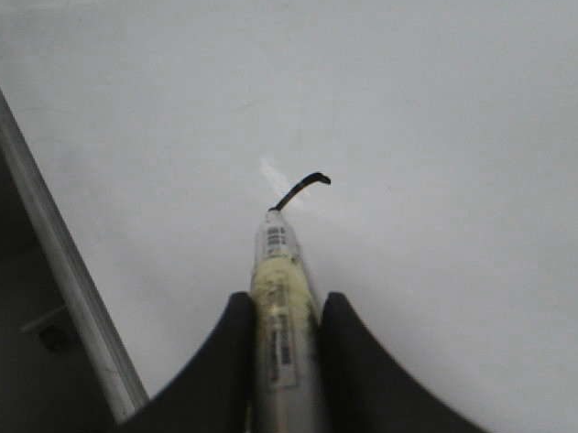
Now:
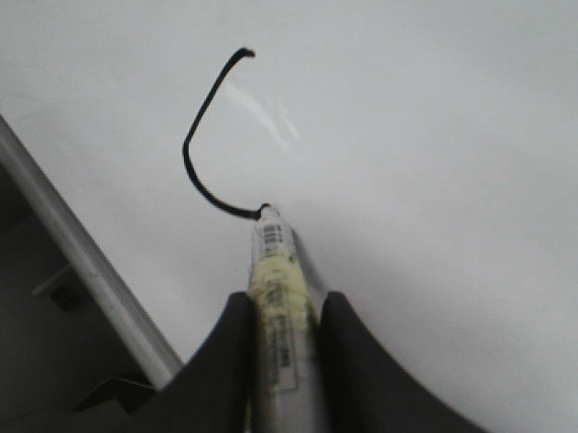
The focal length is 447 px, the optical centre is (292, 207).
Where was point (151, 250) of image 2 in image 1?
hidden
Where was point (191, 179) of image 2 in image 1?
hidden
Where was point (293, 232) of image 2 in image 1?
hidden
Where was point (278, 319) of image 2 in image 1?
moved
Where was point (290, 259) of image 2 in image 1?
moved
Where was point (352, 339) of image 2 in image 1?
on the gripper
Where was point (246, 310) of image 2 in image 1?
on the gripper
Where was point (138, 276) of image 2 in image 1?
hidden
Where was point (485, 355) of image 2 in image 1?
out of view
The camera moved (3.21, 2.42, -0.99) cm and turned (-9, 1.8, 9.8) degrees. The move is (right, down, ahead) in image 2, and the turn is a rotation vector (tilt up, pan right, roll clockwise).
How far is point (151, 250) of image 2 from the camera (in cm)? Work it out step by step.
Same point in image 1: hidden, so can't triangulate
Depth ≈ 21.5 cm
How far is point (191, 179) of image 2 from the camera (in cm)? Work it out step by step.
Same point in image 1: hidden, so can't triangulate
Depth ≈ 20.1 cm
